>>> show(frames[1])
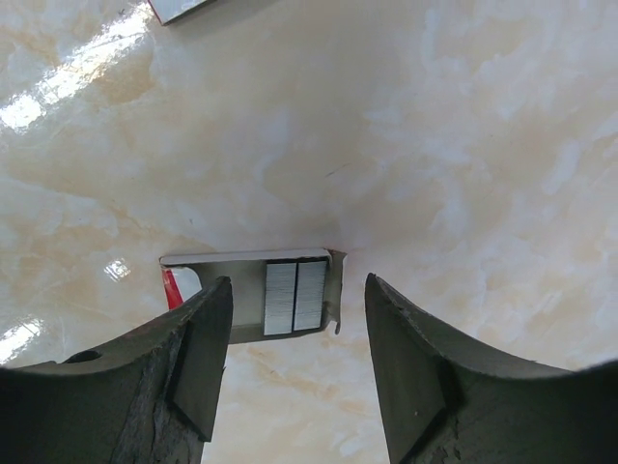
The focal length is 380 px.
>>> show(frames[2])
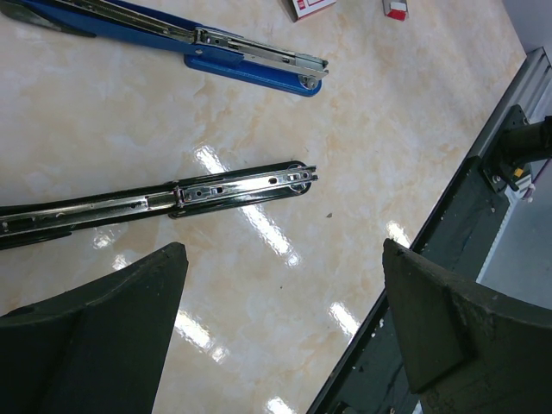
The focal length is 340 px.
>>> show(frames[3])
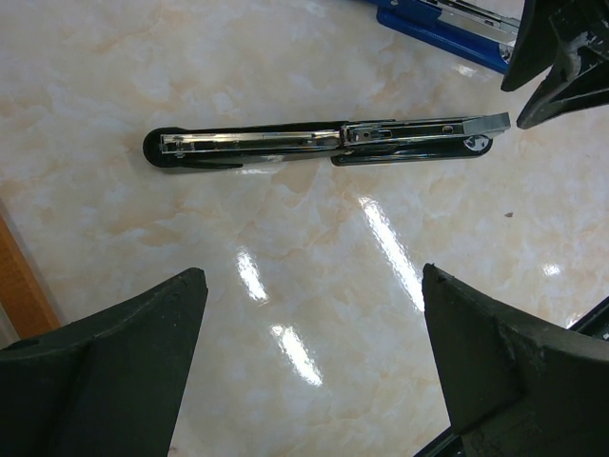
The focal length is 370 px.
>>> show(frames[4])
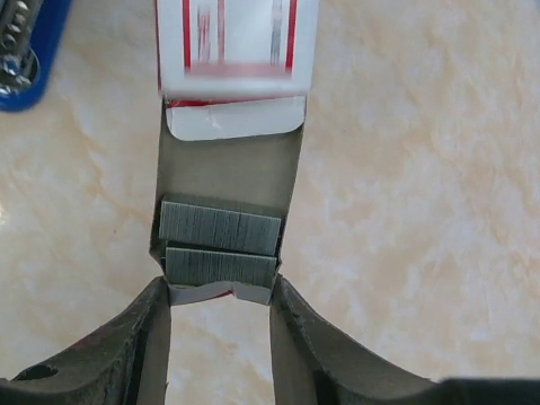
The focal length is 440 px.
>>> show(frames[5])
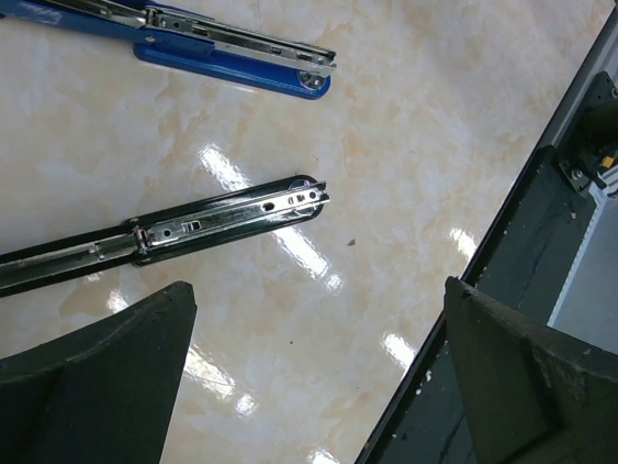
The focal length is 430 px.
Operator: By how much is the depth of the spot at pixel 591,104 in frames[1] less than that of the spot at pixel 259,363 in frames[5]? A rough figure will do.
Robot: 152 mm
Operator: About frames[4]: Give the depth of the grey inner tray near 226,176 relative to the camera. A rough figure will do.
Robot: 127 mm
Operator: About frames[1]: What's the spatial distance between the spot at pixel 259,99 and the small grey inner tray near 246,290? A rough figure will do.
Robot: 77 mm
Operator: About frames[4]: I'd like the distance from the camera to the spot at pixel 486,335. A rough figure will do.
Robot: 375 mm
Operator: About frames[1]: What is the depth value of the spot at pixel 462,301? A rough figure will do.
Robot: 195 mm
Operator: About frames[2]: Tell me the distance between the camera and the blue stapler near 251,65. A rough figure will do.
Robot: 332 mm
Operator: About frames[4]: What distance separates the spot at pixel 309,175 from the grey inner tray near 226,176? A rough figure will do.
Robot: 182 mm
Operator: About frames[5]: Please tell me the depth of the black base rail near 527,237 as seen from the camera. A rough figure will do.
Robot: 481 mm
